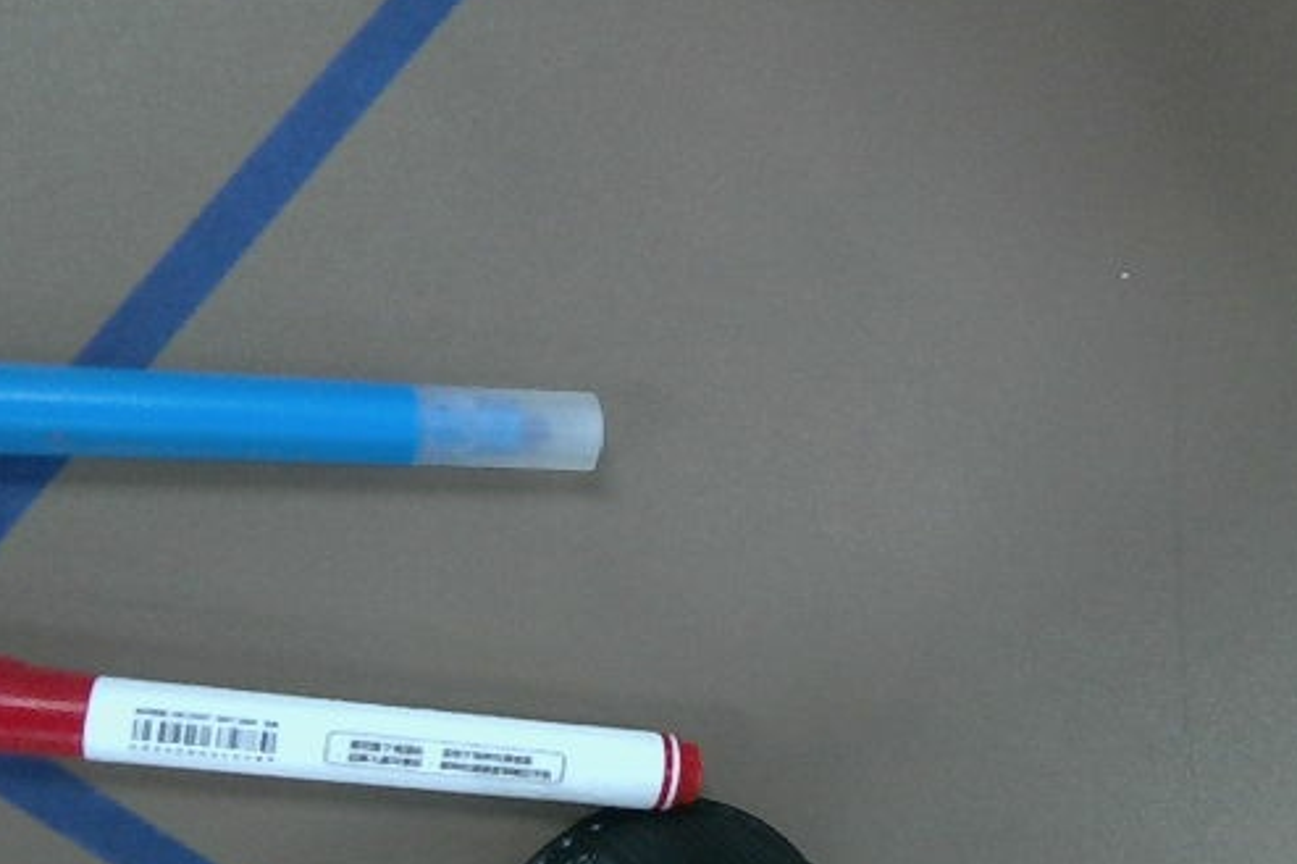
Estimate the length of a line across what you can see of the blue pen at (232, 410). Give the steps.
True size ≈ 1.4 cm
Edge pixels: (230, 459), (234, 377)
Size in the image = √((234 − 230)² + (459 − 377)²) = 82 px
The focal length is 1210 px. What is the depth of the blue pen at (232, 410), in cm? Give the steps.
Distance = focal length × true size / size in the image = 1210 × 1.4 / 82 = 20.7 cm
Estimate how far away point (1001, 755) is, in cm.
28.1
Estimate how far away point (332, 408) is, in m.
0.219
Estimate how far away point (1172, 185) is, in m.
0.288
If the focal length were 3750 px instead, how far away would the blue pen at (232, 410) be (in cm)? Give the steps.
Distance = focal length × true size / size in the image = 3750 × 1.4 / 82 = 64.0 cm
